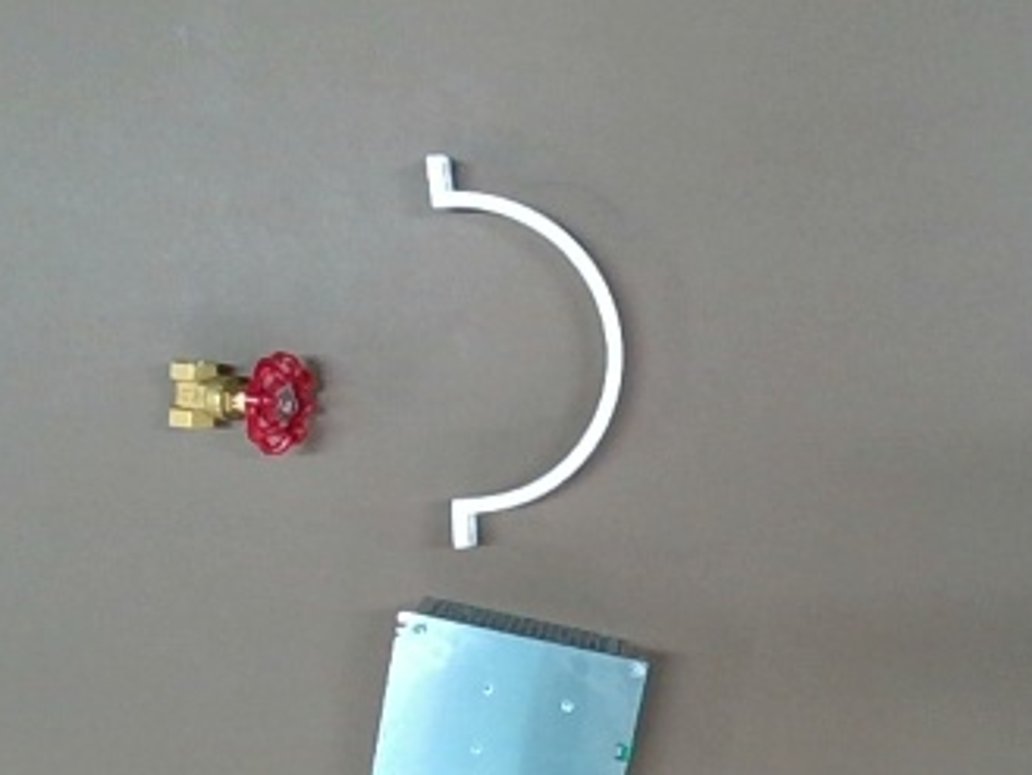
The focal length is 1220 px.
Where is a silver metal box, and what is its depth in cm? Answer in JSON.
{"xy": [512, 713], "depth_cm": 62.6}
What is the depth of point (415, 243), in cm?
62.6
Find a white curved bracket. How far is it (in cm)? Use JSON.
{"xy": [450, 196], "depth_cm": 59.9}
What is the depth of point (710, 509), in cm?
63.9
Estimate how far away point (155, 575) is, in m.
0.67
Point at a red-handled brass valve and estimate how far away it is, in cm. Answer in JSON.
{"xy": [274, 400], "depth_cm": 60.6}
